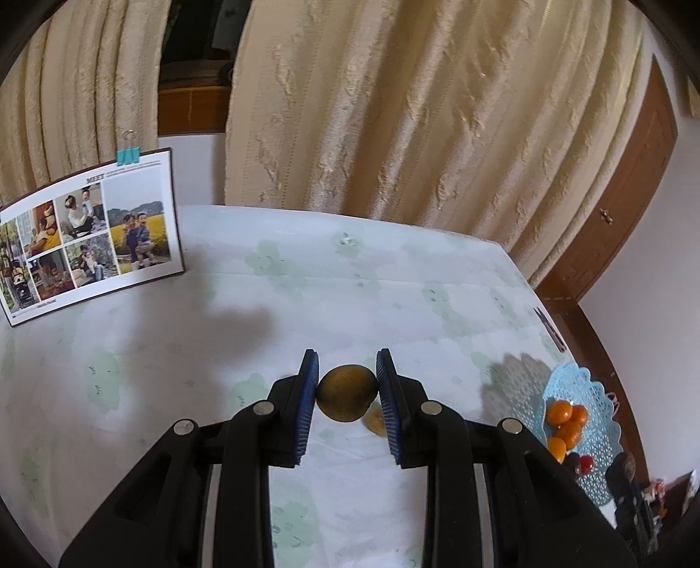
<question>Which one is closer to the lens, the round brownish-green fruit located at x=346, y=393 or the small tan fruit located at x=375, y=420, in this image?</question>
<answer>the round brownish-green fruit</answer>
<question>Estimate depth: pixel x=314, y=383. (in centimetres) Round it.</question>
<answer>11 centimetres</answer>
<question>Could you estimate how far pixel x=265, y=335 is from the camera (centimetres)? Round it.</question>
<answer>25 centimetres</answer>
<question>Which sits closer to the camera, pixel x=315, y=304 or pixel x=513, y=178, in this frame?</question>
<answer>pixel x=315, y=304</answer>
